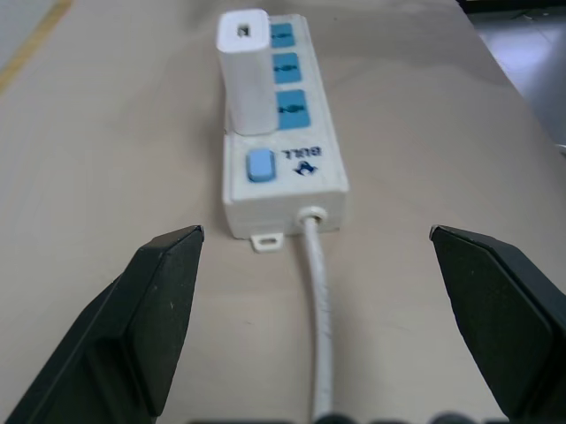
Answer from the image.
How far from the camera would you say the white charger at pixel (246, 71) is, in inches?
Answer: Approximately 6.0 in.
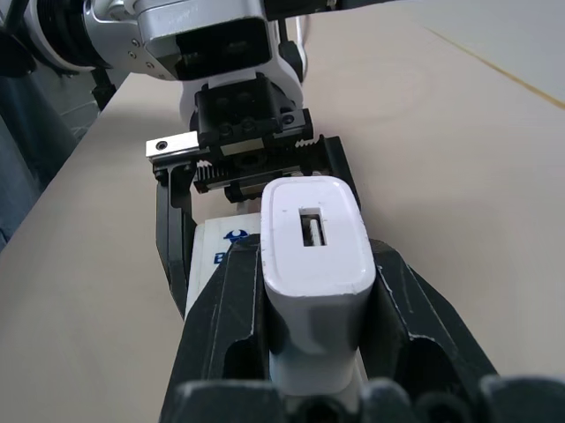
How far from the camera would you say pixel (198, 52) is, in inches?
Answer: Approximately 4.7 in.
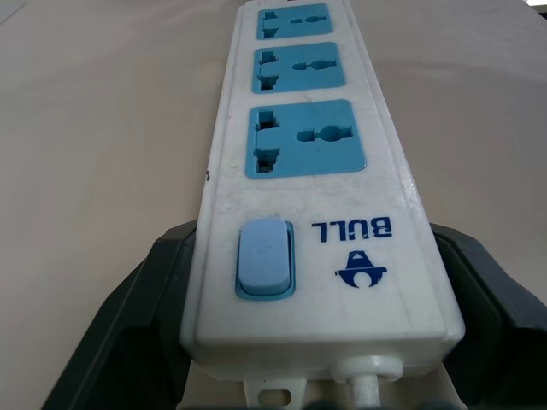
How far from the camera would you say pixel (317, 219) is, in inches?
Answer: Approximately 3.1 in.
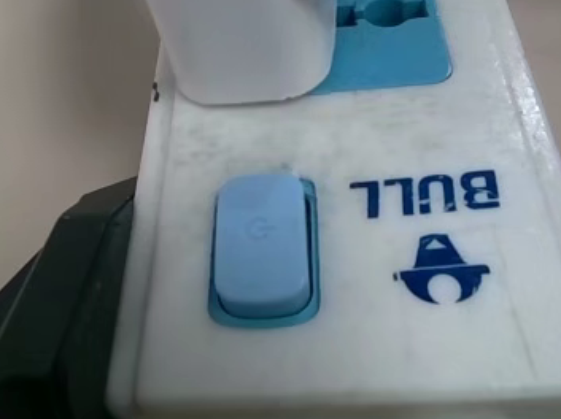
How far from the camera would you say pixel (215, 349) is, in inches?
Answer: Approximately 2.8 in.
